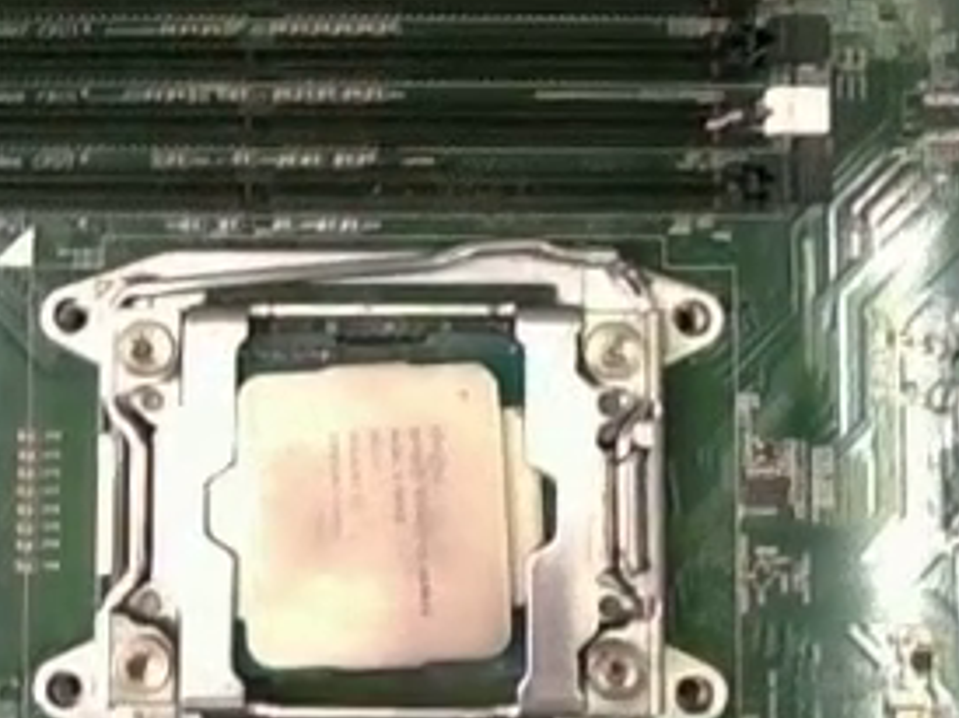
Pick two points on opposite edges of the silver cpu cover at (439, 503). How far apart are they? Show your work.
Physical span ≈ 8.3 cm
Edges: (99, 498), (662, 507)
Span in pixels = √((662 − 99)² + (507 − 498)²) = 563 px
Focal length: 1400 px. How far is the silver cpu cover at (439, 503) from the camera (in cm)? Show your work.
Depth = focal length × physical span ÷ span in pixels = 1400 × 8.3 ÷ 563 = 20.6 cm
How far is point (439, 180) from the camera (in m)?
0.21
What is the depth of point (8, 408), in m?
0.21
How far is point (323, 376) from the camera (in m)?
0.20
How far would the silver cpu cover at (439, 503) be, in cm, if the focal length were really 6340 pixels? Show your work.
Depth = focal length × physical span ÷ span in pixels = 6340 × 8.3 ÷ 563 = 93.5 cm
